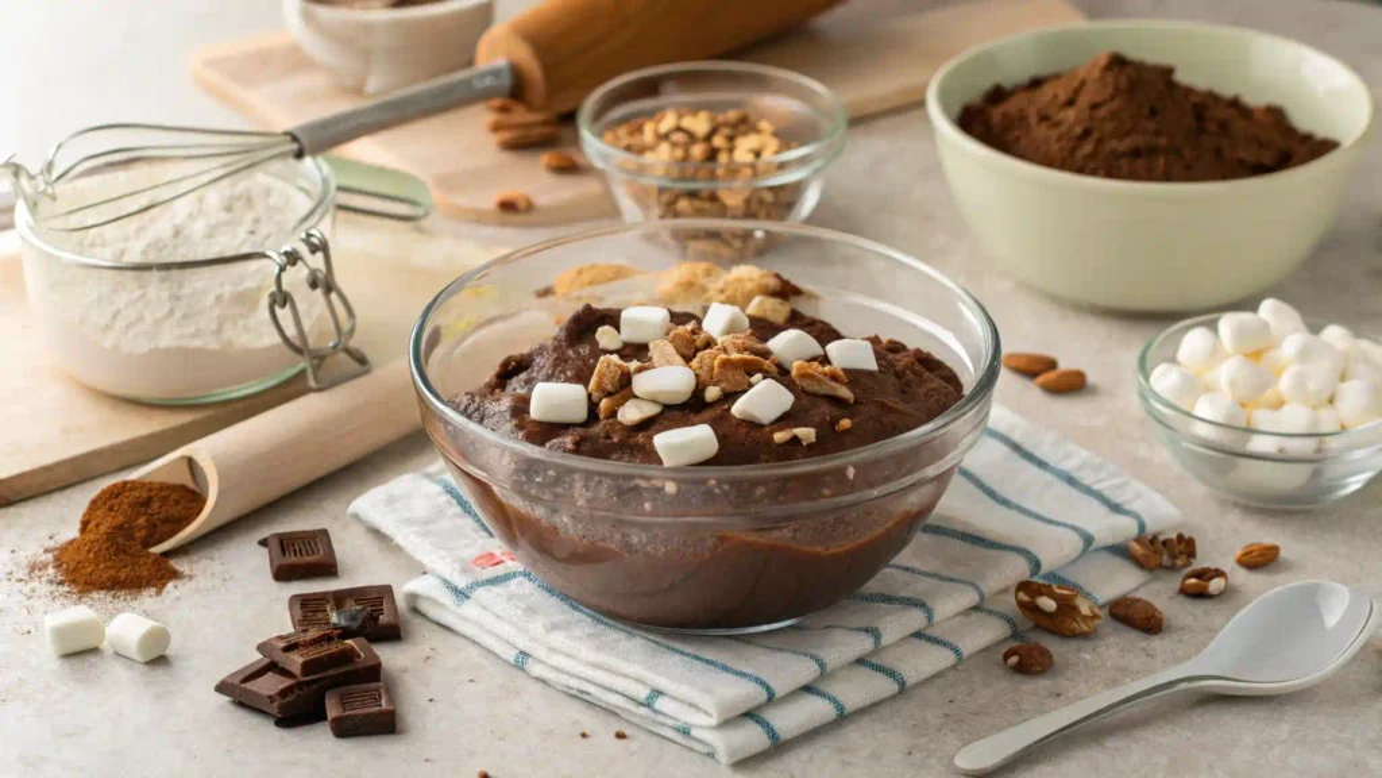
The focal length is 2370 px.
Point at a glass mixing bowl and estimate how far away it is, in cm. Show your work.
Position in the image: (703, 511)
Edges: (425, 428), (977, 436)
Size in pixels = √((977 - 425)² + (436 - 428)²) = 552 px
Physical size ≈ 17.6 cm
Distance from the camera = focal length · physical size / size in pixels = 2370 · 17.6 / 552 = 75.6 cm
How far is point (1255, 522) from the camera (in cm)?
85.7
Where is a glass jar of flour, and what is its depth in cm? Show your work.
Position in the image: (192, 285)
Edges: (33, 301), (331, 272)
Size in pixels = √((331 - 33)² + (301 - 272)²) = 299 px
Physical size ≈ 11.4 cm
Distance from the camera = focal length · physical size / size in pixels = 2370 · 11.4 / 299 = 90.4 cm
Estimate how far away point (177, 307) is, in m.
0.89
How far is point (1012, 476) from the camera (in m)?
0.87
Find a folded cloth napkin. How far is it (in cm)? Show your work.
Position in the image: (826, 650)
Edges: (405, 601), (1172, 524)
Size in pixels = √((1172 - 405)² + (601 - 524)²) = 771 px
Physical size ≈ 25.8 cm
Distance from the camera = focal length · physical size / size in pixels = 2370 · 25.8 / 771 = 79.3 cm
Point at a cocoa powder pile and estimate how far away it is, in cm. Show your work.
Position in the image: (1137, 124)
Edges: (962, 111), (1338, 145)
Size in pixels = √((1338 - 962)² + (145 - 111)²) = 378 px
Physical size ≈ 15.7 cm
Distance from the camera = focal length · physical size / size in pixels = 2370 · 15.7 / 378 = 98.4 cm
